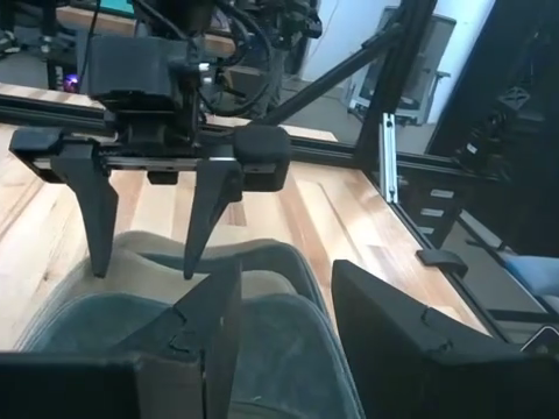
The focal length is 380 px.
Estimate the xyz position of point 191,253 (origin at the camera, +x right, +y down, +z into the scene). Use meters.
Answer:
(-0.057, 0.028, 0.239)

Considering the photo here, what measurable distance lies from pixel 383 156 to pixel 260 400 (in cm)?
49.4

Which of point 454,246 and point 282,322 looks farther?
point 454,246

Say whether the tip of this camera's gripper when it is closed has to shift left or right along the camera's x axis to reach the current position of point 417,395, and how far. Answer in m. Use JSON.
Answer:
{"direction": "right", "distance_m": 0.020}

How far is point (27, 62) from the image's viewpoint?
136.50 inches

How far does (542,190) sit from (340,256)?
2.163 metres

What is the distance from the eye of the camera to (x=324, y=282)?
39.3 cm

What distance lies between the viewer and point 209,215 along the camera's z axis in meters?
0.243

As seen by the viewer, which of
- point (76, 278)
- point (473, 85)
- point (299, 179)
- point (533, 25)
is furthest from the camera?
point (473, 85)

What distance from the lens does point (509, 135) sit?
691mm

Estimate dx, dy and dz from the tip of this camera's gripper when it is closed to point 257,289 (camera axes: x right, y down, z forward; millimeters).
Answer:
(-19, 38, 165)

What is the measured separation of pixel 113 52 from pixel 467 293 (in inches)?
16.53

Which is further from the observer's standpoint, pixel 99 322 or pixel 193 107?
pixel 193 107

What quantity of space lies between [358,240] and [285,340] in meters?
0.271

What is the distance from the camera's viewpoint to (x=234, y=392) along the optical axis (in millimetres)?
214

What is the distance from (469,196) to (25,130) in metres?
0.732

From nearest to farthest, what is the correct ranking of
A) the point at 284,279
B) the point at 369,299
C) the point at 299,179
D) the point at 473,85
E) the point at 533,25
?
the point at 369,299 → the point at 284,279 → the point at 299,179 → the point at 533,25 → the point at 473,85

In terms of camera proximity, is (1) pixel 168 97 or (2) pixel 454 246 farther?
(2) pixel 454 246

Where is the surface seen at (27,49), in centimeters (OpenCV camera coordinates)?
(-249.5, -158.8, 355.3)

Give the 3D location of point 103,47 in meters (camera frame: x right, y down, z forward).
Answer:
(-0.096, -0.089, 0.199)

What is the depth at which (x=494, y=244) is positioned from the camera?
234.8 cm

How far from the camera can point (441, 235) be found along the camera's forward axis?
77.3cm

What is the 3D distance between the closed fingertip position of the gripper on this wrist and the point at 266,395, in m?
0.126

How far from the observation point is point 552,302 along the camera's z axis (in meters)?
1.966

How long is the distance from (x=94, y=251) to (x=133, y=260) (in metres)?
0.041

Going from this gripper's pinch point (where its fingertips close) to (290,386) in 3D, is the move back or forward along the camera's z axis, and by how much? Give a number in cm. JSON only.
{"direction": "forward", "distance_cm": 9.3}

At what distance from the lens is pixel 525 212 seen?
2208 millimetres
